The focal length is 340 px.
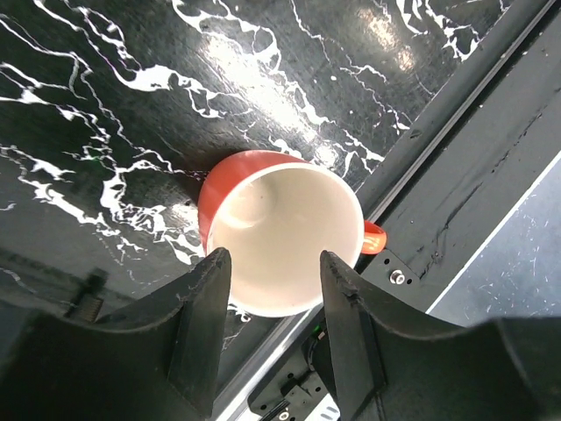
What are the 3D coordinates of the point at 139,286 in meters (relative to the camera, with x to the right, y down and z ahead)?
(-0.107, 0.055, 0.256)

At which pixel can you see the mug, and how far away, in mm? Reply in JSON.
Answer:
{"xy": [280, 232], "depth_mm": 238}

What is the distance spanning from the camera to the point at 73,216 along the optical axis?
0.744 feet

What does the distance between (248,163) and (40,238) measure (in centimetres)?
15.3

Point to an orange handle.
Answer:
(373, 237)

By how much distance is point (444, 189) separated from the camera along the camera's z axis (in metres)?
0.324

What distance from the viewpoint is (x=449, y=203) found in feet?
1.085

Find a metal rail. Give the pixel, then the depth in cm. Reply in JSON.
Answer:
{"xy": [445, 125], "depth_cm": 31.1}

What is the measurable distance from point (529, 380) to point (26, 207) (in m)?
0.263

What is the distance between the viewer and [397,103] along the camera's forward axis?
0.282 metres

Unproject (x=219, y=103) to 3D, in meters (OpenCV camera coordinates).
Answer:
(-0.043, -0.076, 0.236)

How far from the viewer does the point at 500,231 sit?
0.366 m

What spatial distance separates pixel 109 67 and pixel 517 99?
0.348 metres

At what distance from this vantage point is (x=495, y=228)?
0.361 metres

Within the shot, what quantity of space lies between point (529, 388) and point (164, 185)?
236mm

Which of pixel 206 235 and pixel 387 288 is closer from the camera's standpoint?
pixel 206 235

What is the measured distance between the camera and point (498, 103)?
0.314m

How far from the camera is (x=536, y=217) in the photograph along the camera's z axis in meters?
0.379

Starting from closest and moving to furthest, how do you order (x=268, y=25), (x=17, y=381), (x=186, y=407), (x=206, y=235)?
(x=17, y=381) → (x=186, y=407) → (x=206, y=235) → (x=268, y=25)

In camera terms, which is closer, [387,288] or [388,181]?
[388,181]
